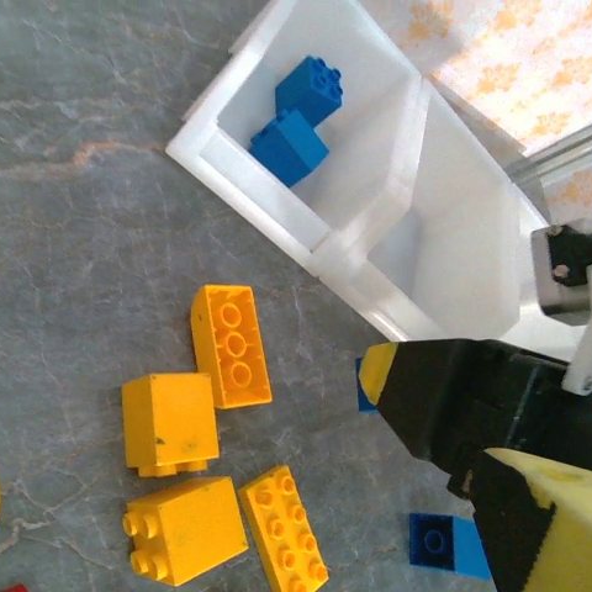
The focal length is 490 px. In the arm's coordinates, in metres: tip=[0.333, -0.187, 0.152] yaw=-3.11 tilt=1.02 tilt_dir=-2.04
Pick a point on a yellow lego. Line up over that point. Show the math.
Yellow lego: at (226, 333)
Where the gripper would land: (24, 489)
Error right in the image ≈ 0.086 m
Error up in the image ≈ 0.077 m
Image right, in the arm's axes = (cos(yaw), sin(yaw)) = (cos(-3.11), sin(-3.11)) = (-1.000, -0.032)
Image up, in the arm's axes = (-sin(yaw), cos(yaw)) = (0.032, -1.000)
Move = error right * image right + error up * image up = 0.086 * (-1.000, -0.032) + 0.077 * (0.032, -1.000) = (-0.084, -0.080) m
Goal = tip + move = (0.333, -0.187) + (-0.084, -0.080) = (0.249, -0.267) m
Length of the move = sqrt((-0.084)^2 + (-0.080)^2) = 0.116 m
Lined up already (within 0.02 m)? 0.116 >= 0.02, so no
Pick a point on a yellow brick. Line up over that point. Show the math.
Yellow brick: at (273, 506)
Where the gripper would land: (24, 489)
Error right in the image ≈ 0.120 m
Error up in the image ≈ -0.008 m
Image right, in the arm's axes = (cos(yaw), sin(yaw)) = (cos(-3.11), sin(-3.11)) = (-1.000, -0.032)
Image up, in the arm's axes = (-sin(yaw), cos(yaw)) = (0.032, -1.000)
Move = error right * image right + error up * image up = 0.120 * (-1.000, -0.032) + (-0.008) * (0.032, -1.000) = (-0.120, 0.004) m
Goal = tip + move = (0.333, -0.187) + (-0.120, 0.004) = (0.213, -0.183) m
Length of the move = sqrt((-0.120)^2 + 0.004^2) = 0.120 m
Lined up already (within 0.02 m)? 0.120 >= 0.02, so no
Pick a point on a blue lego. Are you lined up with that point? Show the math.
Blue lego: at (311, 91)
Where the gripper would land: (24, 489)
Error right in the image ≈ 0.146 m
Error up in the image ≈ 0.264 m
Image right, in the arm's axes = (cos(yaw), sin(yaw)) = (cos(-3.11), sin(-3.11)) = (-1.000, -0.032)
Image up, in the arm's axes = (-sin(yaw), cos(yaw)) = (0.032, -1.000)
Move = error right * image right + error up * image up = 0.146 * (-1.000, -0.032) + 0.264 * (0.032, -1.000) = (-0.138, -0.269) m
Goal = tip + move = (0.333, -0.187) + (-0.138, -0.269) = (0.195, -0.456) m
Length of the move = sqrt((-0.138)^2 + (-0.269)^2) = 0.302 m
Lined up (within 0.02 m)? 0.302 >= 0.02, so no
